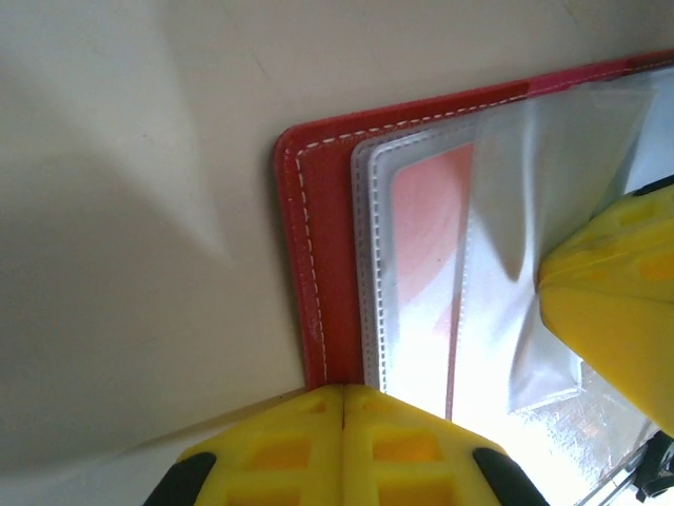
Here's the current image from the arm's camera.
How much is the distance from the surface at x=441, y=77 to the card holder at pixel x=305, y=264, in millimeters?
Approx. 44 millimeters
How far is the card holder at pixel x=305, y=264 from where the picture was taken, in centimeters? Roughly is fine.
Approx. 7 centimeters
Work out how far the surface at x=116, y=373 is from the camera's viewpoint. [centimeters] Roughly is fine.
Approx. 6 centimeters
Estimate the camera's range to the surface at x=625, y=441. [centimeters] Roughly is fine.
Approx. 25 centimeters
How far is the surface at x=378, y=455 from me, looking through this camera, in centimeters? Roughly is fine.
Approx. 7 centimeters
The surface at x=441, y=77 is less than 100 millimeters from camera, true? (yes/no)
Yes
